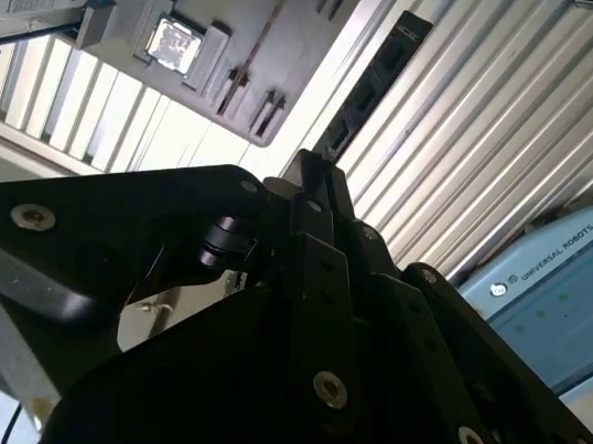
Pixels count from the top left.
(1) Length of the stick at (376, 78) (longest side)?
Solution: 5.5 cm.
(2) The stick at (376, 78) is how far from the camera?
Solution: 14.3 cm.
